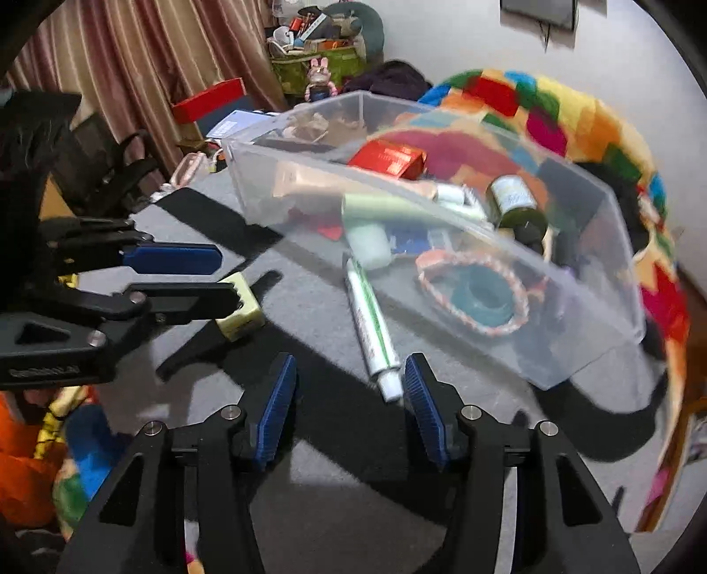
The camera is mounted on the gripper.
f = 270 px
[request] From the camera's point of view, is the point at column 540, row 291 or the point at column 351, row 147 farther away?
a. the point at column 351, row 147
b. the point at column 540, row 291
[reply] a.
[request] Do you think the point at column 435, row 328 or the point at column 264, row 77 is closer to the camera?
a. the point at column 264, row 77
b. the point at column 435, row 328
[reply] b.
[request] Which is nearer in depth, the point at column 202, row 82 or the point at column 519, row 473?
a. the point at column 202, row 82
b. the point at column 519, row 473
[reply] b.
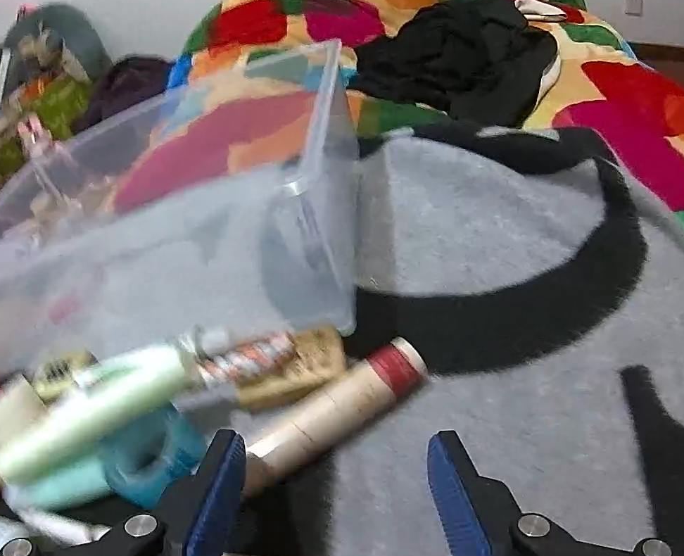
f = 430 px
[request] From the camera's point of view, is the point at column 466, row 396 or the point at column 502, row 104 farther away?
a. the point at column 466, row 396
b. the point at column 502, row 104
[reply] b.
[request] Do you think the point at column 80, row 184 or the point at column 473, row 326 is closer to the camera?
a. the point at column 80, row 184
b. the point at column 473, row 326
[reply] b.
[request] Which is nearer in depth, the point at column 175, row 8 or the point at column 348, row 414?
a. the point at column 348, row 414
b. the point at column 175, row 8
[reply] a.
